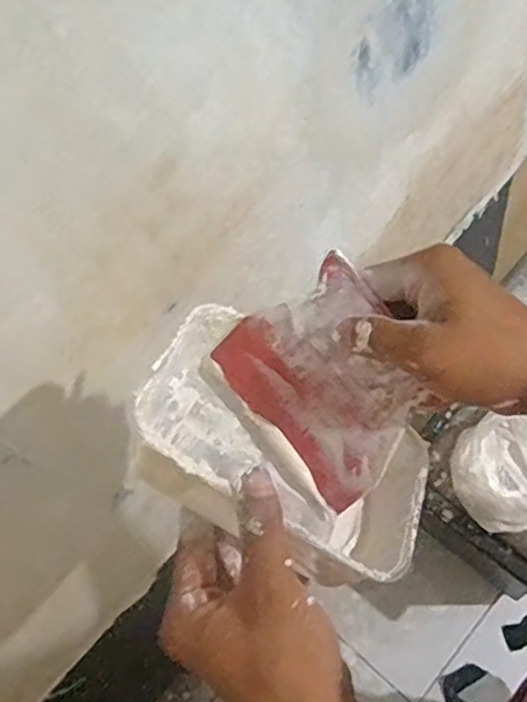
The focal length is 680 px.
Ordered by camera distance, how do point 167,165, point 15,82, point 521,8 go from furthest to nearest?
point 521,8, point 167,165, point 15,82

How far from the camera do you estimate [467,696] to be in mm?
1186

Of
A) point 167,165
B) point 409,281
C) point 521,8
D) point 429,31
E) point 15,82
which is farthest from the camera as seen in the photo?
point 521,8

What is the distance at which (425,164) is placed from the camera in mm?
838

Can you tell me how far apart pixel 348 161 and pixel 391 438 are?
397 millimetres

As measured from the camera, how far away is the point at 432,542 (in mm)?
1271

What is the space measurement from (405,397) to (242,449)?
10.5 centimetres

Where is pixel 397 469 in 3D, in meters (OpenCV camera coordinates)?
(0.085, 0.075, 0.422)

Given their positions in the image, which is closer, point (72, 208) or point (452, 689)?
point (72, 208)

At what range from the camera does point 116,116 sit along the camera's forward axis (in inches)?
17.49

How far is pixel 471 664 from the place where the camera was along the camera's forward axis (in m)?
1.21

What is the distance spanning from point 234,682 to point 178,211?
13.62 inches

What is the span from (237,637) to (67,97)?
0.31m

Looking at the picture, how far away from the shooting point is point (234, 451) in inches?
15.86

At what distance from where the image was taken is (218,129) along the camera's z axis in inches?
20.68

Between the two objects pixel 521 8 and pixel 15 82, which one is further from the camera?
pixel 521 8

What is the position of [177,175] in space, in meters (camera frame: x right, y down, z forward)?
(-0.060, -0.127, 0.515)

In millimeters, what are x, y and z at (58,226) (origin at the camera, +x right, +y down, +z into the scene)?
(-129, -79, 462)

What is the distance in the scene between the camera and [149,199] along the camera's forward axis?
508mm

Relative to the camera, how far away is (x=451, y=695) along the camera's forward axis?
1194 millimetres

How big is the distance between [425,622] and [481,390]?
1.06 meters

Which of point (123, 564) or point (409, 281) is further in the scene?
point (123, 564)

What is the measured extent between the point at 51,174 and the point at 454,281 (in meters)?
0.25
